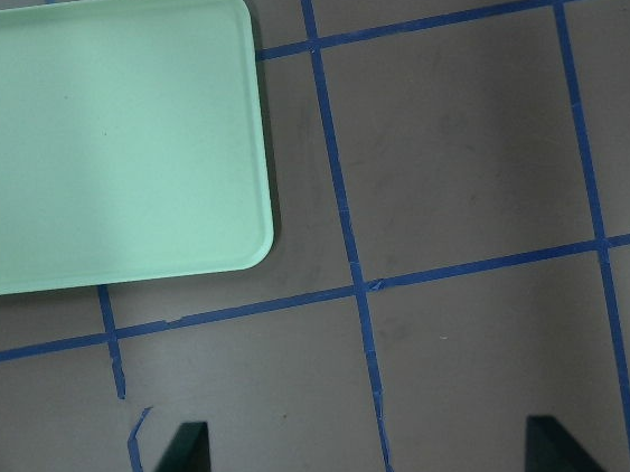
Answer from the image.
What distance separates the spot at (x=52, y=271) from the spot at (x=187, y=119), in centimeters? Close to 19 centimeters.
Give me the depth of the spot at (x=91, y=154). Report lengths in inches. Maybe 20 inches.
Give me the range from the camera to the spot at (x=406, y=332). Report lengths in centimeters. Looks like 50 centimeters.
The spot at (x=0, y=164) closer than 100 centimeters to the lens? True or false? true
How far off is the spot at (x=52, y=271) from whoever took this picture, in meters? Its depth is about 0.50 meters.
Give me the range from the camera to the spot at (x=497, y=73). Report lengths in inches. Estimated at 19 inches.
